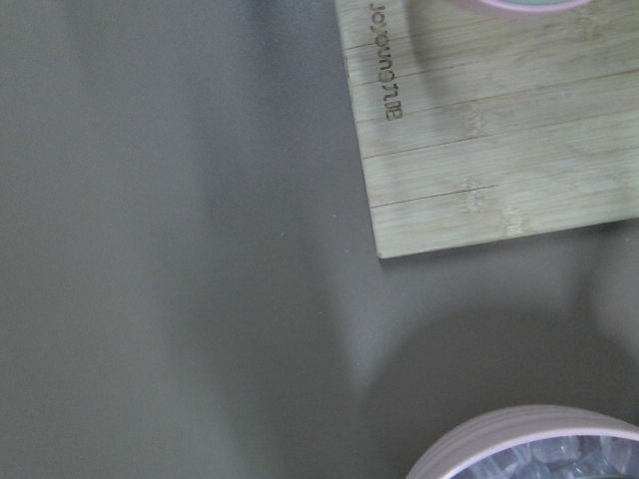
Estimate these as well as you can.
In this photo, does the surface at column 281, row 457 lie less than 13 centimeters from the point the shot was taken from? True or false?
false
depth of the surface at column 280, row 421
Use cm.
33 centimeters
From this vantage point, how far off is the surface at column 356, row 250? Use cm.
31 centimeters
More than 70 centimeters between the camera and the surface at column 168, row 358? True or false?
false
